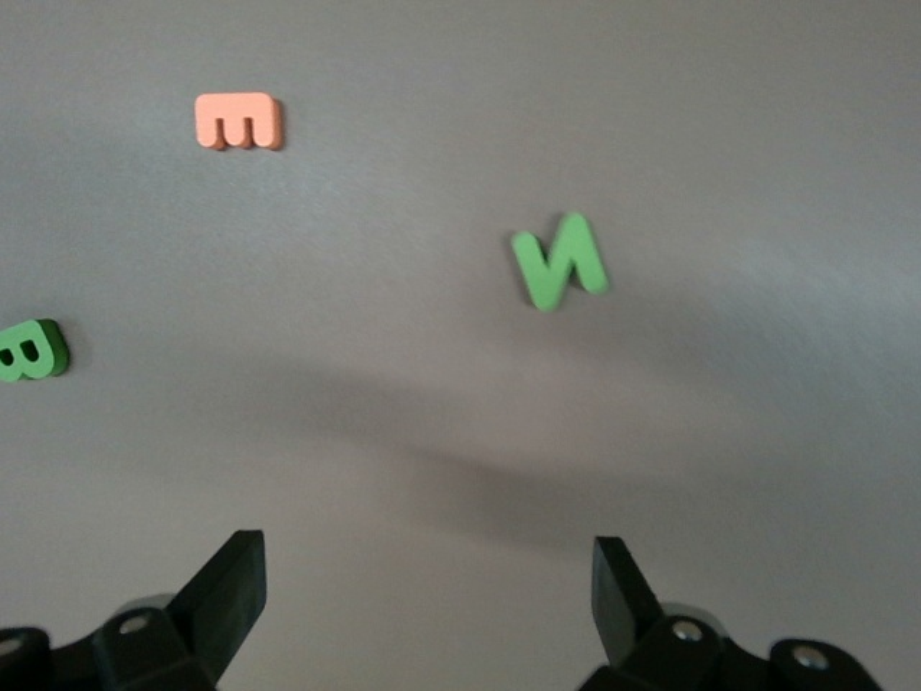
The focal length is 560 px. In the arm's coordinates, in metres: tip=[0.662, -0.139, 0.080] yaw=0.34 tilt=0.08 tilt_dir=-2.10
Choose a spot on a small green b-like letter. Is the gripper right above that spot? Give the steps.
Small green b-like letter: at (33, 349)
Going straight down, the gripper lands at: (453, 466)
Offset right in the picture ≈ -0.185 m
Offset up in the picture ≈ 0.056 m
Picture right, in the arm's axes = (cos(yaw), sin(yaw)) = (cos(0.34), sin(0.34)) = (0.943, 0.333)
Picture up, in the arm's axes = (-sin(yaw), cos(yaw)) = (-0.333, 0.943)
Move = offset right × picture right + offset up × picture up = -0.185 × (0.943, 0.333) + 0.056 × (-0.333, 0.943) = (-0.193, -0.009) m
Target = tip + move = (0.662, -0.139) + (-0.193, -0.009) = (0.469, -0.148) m
Length of the move = √((-0.193)² + (-0.009)²) = 0.193 m
Lined up (within 0.02 m)? 0.193 ≥ 0.02, so no
